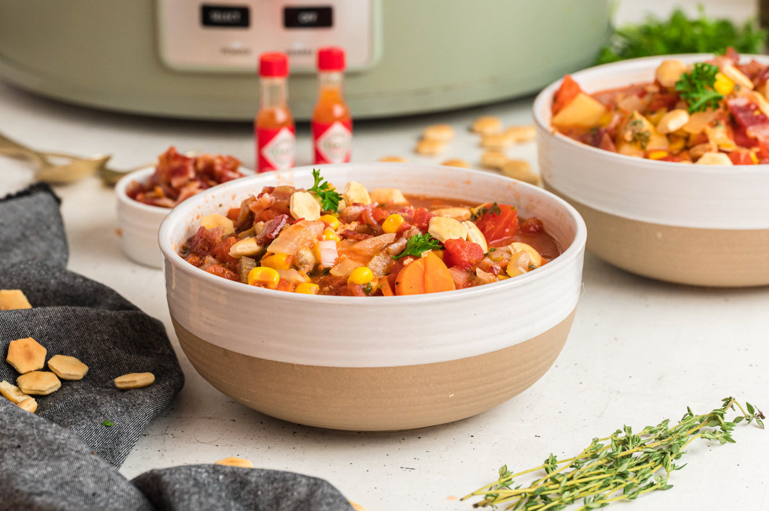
For this image, determine the depth of the surface at (653, 231).

The depth is 52.9cm.

How much farther away does the diced tomato piece located at (498, 224) sit than the white bowl rim located at (357, 300)?

My estimate is 7.2cm.

please estimate depth for the mini hot sauce bottle located at (273, 116)

66.5cm.

Give the depth of the surface at (674, 175) relative to the camera.

It's 51.7cm away.

how far away is the parsley sprig located at (700, 88) from the camera in this shot

Around 53.8cm.

Depth check: is the surface at (525, 293) in front of the potato chunk located at (580, 112) from the camera's point of view? Answer yes or no.

yes

What's the depth of the surface at (461, 120) in this frame?

Estimated at 80.1cm.

